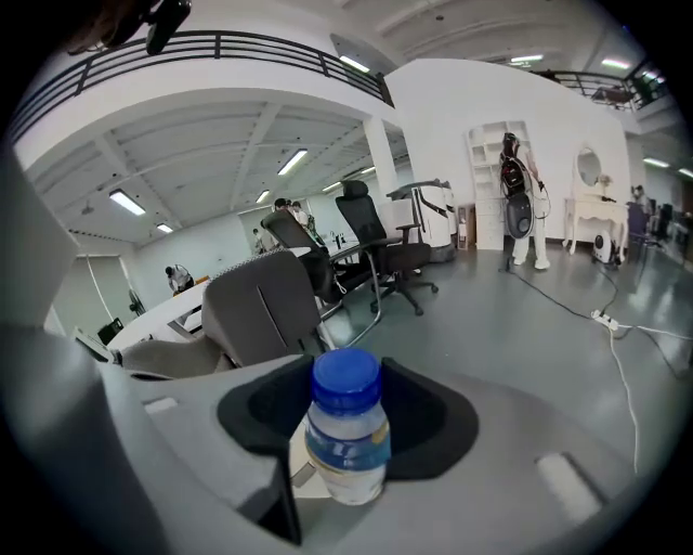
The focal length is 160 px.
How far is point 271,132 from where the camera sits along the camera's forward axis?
2048 mm

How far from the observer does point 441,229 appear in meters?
1.802

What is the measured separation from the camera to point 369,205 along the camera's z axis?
4.869 ft

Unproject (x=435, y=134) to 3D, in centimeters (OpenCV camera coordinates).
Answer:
(154.8, -245.5, 207.6)

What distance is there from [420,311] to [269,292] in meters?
1.108

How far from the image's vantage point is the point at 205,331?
446 mm

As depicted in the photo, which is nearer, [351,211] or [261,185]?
[351,211]

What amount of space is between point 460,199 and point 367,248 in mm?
2456

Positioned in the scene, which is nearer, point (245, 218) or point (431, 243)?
point (431, 243)

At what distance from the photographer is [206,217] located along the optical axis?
4177 mm

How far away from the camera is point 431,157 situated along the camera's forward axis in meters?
2.341

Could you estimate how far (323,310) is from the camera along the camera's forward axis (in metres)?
1.679

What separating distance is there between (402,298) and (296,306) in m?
1.151

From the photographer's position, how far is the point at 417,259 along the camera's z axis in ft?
3.699

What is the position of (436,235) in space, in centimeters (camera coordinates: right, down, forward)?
(112.0, -51.0, 183.6)

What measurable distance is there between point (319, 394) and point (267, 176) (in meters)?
5.062

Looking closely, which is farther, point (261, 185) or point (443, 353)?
point (261, 185)
